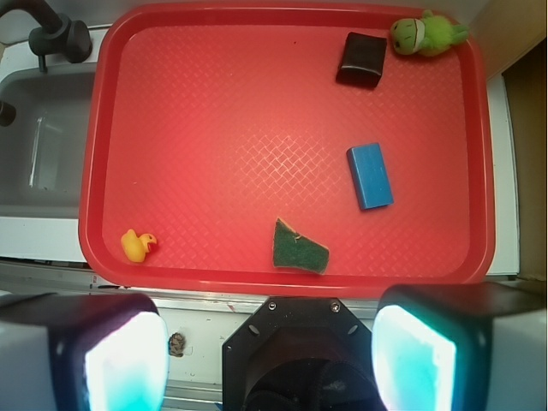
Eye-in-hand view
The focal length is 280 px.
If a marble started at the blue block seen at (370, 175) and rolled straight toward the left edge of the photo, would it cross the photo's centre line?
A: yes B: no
A
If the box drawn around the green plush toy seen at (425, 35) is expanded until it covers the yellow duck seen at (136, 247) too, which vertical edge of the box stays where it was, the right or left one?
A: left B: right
B
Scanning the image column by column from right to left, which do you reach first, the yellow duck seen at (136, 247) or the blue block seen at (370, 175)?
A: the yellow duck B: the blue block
B
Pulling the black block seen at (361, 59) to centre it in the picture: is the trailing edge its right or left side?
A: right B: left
A
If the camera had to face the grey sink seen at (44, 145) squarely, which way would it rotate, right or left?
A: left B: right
A
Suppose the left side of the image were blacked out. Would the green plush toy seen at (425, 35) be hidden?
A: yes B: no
B
